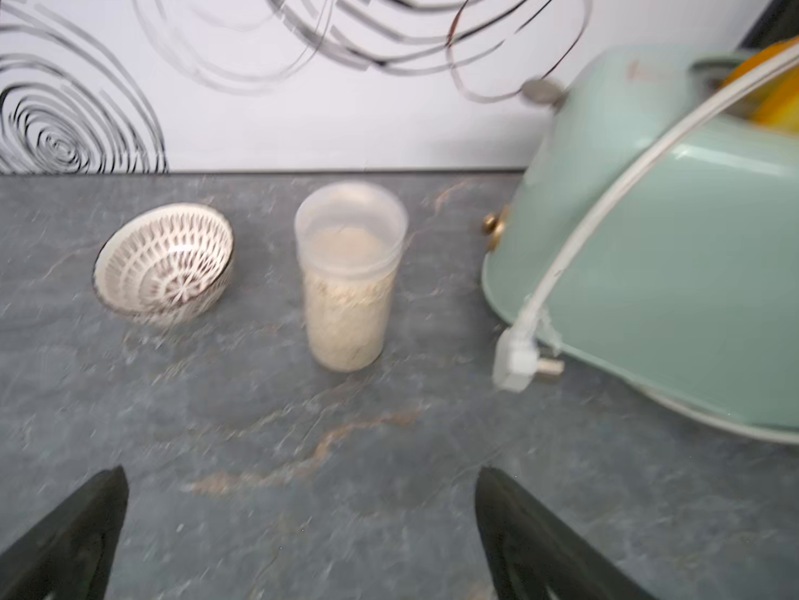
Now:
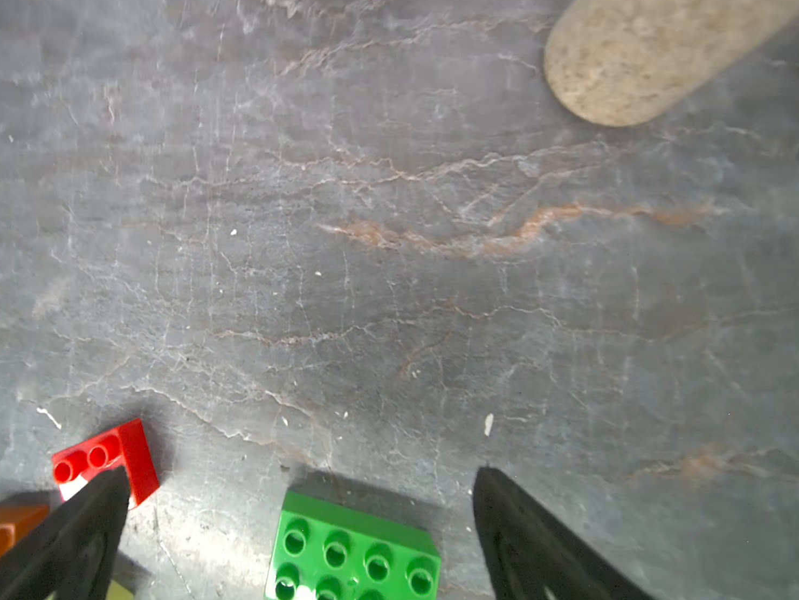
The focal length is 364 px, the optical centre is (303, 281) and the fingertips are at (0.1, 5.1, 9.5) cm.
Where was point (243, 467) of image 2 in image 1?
out of view
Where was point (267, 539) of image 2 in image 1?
out of view
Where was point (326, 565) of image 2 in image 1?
out of view
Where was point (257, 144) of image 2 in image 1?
[135, 437]
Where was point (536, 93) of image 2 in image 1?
[308, 360]
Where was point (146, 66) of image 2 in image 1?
[57, 399]
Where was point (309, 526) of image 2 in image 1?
out of view
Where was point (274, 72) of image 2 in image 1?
[146, 384]
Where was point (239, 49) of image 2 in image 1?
[124, 374]
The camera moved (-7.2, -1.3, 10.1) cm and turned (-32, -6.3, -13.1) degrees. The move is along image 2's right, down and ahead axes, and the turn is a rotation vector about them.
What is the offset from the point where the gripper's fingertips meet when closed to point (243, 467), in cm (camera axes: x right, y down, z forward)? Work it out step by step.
Same point in image 1: out of view, so can't triangulate
Depth by eye ≈ 16.6 cm
Right of the camera ≈ -2.7 cm
Down from the camera ≈ 7.9 cm
Offset = (right, down, depth) − fingertips = (-2.7, 7.9, 16.6) − (0.1, 5.1, 9.5) = (-2.8, 2.8, 7.1) cm
Between the fingers? no
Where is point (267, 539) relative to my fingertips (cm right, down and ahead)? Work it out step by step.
Same point in image 1: out of view, so can't triangulate
Depth by eye ≈ 16.2 cm
Right of the camera ≈ -1.6 cm
Down from the camera ≈ 10.8 cm
Offset = (right, down, depth) − fingertips = (-1.6, 10.8, 16.2) − (0.1, 5.1, 9.5) = (-1.7, 5.7, 6.7) cm
Between the fingers? no
